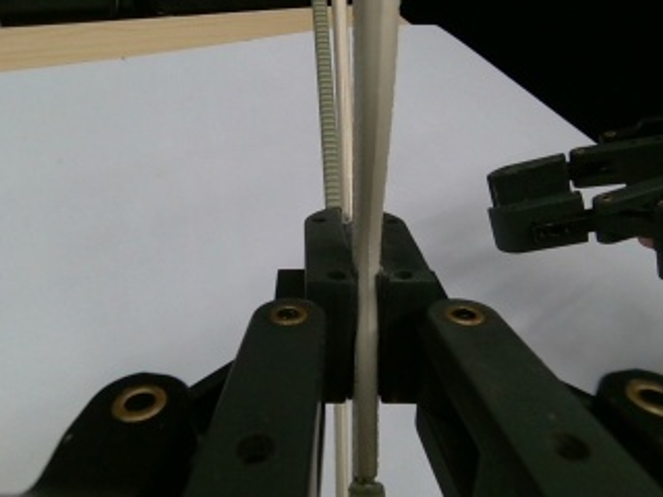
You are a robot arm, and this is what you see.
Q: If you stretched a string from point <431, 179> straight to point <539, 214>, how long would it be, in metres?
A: 0.170 metres
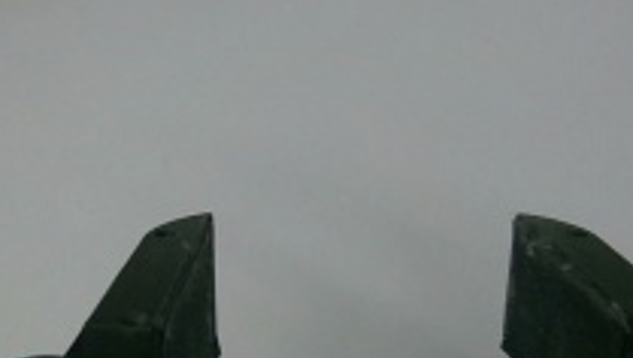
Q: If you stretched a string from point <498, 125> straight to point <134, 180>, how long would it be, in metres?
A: 0.117 metres
